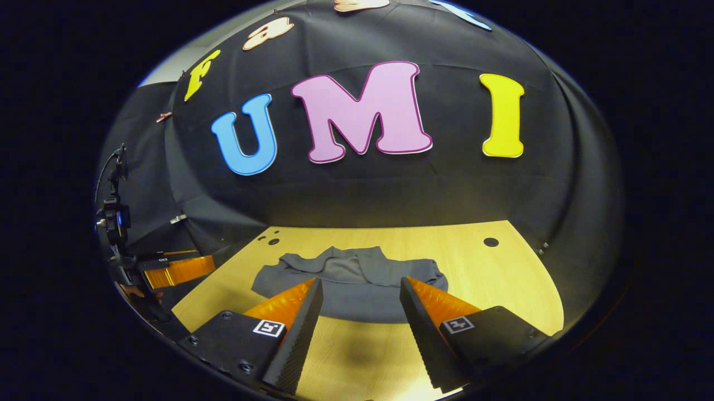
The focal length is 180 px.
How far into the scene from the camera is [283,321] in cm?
7.8

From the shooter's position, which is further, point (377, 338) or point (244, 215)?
point (244, 215)

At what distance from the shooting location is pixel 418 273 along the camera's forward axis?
15.54 inches

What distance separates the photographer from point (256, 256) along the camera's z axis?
60.0 cm

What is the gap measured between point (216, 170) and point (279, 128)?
0.43m

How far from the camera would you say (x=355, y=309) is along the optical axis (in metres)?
0.33

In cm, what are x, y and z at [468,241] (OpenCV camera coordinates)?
(35.8, 13.3, 49.0)

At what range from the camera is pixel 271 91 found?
38.7 centimetres

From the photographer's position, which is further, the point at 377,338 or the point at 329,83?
the point at 329,83

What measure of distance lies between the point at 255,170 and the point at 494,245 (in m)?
0.86

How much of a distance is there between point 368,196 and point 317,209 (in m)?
0.21

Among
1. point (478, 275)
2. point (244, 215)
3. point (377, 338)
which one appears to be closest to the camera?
point (377, 338)

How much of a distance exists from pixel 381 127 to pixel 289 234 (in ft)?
2.00

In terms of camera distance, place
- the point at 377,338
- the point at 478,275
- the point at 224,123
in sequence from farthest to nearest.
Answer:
the point at 224,123 → the point at 478,275 → the point at 377,338

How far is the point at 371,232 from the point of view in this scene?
65.6 cm

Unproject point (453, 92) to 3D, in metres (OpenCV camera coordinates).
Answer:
(0.243, -0.323, 0.316)

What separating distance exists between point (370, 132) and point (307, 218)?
0.45 metres

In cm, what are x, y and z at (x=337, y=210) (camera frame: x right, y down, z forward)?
(-7.4, 2.1, 64.4)

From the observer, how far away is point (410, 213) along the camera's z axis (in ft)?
1.95

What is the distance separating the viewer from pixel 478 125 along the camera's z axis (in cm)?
35.3

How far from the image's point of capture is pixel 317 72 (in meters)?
0.34

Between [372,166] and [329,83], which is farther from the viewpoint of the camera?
[372,166]
